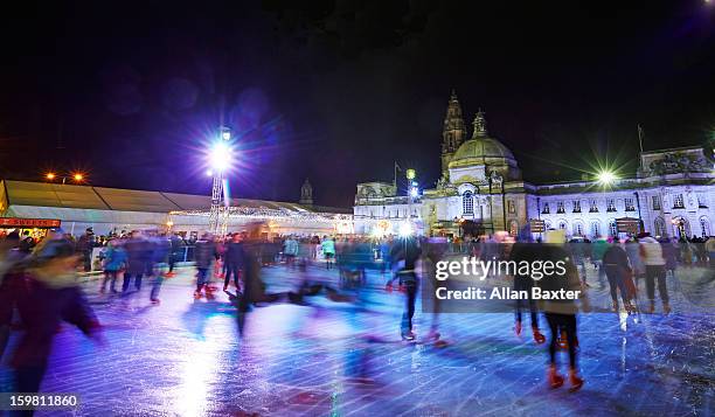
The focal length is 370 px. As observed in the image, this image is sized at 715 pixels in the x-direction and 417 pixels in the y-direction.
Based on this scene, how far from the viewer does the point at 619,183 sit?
5266 centimetres

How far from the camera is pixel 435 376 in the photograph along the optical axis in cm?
491

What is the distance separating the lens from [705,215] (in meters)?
44.6

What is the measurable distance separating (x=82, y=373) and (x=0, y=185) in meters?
48.0

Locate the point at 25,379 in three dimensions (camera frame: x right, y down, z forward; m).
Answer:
(-2.87, 1.47, 3.16)

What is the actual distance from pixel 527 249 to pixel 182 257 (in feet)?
72.3

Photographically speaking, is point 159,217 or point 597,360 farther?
point 159,217

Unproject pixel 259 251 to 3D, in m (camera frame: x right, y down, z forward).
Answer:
(-1.89, 0.84, 7.07)

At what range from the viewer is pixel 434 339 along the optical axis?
677 cm

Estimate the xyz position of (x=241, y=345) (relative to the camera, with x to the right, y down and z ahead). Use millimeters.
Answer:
(-2016, 2370, 6340)

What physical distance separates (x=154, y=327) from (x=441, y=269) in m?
7.26

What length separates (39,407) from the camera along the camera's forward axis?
3842mm

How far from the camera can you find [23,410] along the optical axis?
10.1 feet

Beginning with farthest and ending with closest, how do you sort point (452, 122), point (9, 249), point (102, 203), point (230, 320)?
point (452, 122) → point (102, 203) → point (230, 320) → point (9, 249)

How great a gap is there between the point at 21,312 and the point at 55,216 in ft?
146

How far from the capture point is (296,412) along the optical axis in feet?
12.7

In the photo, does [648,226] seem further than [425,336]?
Yes

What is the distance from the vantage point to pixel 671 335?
6.91 meters

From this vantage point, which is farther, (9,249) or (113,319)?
(113,319)

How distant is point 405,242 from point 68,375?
214 inches

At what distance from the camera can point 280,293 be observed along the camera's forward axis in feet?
37.7

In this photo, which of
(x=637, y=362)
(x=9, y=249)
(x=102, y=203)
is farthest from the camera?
(x=102, y=203)

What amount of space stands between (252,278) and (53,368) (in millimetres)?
3069
